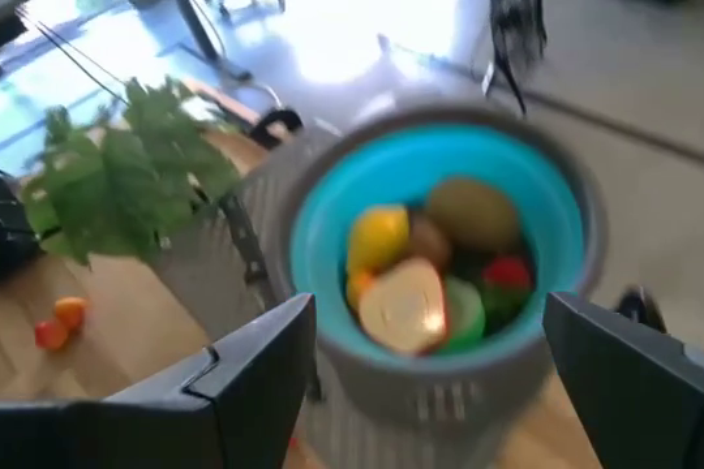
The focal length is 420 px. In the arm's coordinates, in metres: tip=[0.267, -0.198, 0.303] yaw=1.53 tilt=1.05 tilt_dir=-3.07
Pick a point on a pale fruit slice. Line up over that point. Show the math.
Pale fruit slice: pixel (403, 301)
Where the gripper would land: (473, 451)
Error right in the picture ~ -0.030 m
Error up in the picture ~ 0.070 m
Picture right, in the arm's axes = (cos(yaw), sin(yaw)) = (cos(1.53), sin(1.53)) = (0.041, 0.999)
Picture up, in the arm's axes = (-sin(yaw), cos(yaw)) = (-0.999, 0.041)
Move = error right * picture right + error up * picture up = -0.030 * (0.041, 0.999) + 0.070 * (-0.999, 0.041) = (-0.071, -0.027) m
New position = tip + move = (0.267, -0.198) + (-0.071, -0.027) = (0.196, -0.225) m
Distance to move = sqrt((-0.071)**2 + (-0.027)**2) = 0.076 m
Lined up before moving (within 0.02 m)? 0.076 >= 0.02, so no
